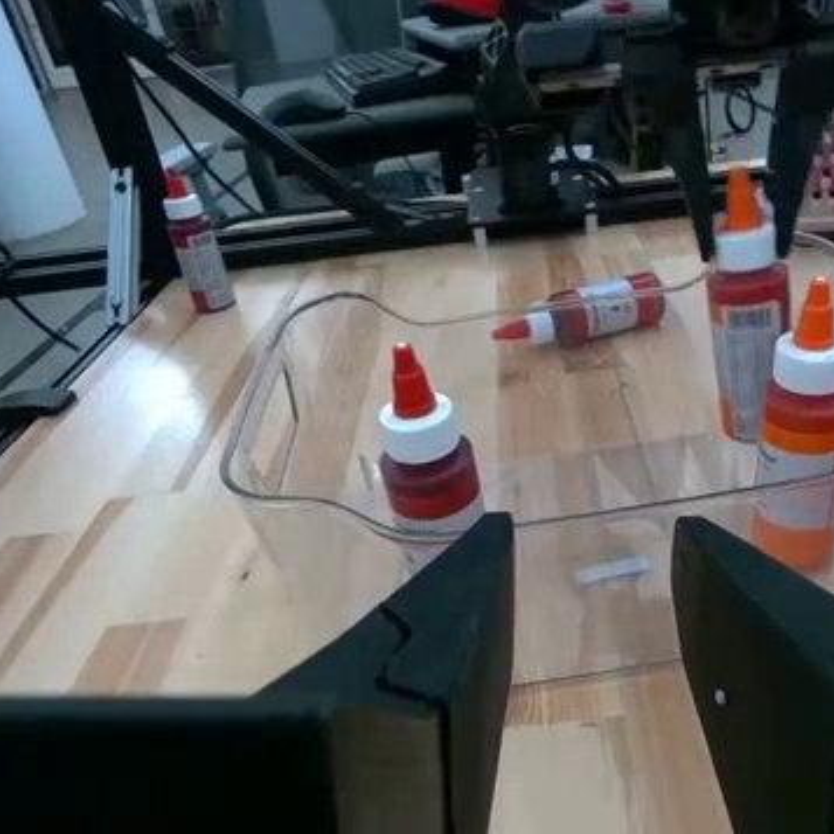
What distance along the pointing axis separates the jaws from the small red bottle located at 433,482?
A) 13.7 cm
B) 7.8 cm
A
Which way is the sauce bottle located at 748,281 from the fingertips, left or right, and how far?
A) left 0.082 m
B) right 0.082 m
B
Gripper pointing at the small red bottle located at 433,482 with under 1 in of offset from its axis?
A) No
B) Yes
A
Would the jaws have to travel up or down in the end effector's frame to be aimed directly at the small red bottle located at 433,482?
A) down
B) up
A
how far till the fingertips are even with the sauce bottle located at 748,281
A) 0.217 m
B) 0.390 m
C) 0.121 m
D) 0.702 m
A
